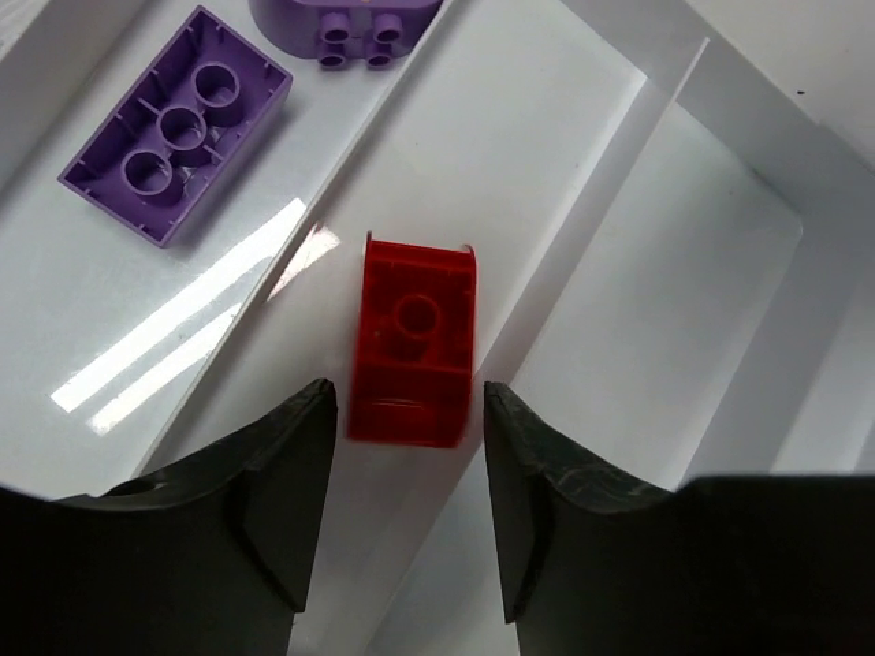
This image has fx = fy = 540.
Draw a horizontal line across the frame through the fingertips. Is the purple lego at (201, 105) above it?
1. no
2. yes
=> 2
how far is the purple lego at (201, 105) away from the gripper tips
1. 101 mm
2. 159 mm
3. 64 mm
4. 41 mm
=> 1
